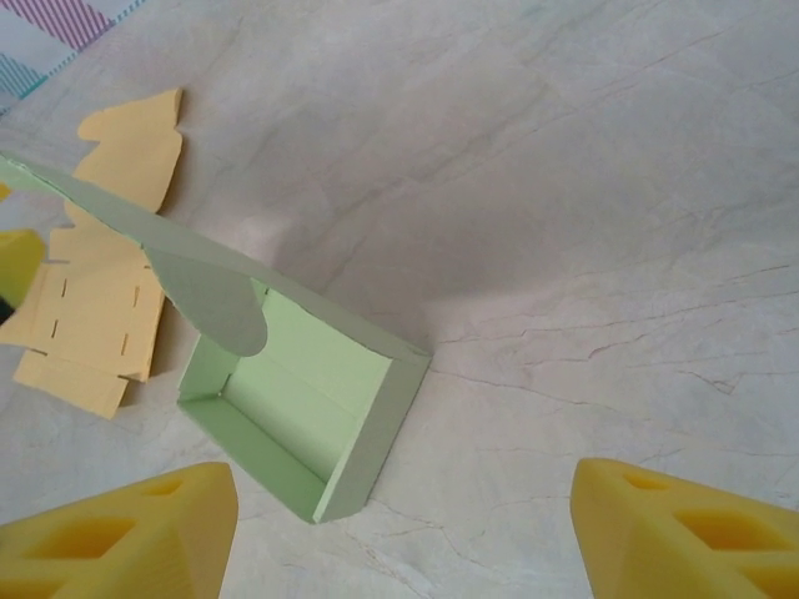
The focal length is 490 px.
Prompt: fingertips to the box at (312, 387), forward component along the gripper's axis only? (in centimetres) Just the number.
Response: 19.7

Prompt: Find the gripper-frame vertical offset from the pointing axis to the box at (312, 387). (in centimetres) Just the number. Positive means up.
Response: -12.1

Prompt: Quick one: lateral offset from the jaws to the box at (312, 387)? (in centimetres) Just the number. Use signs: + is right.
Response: -5.6

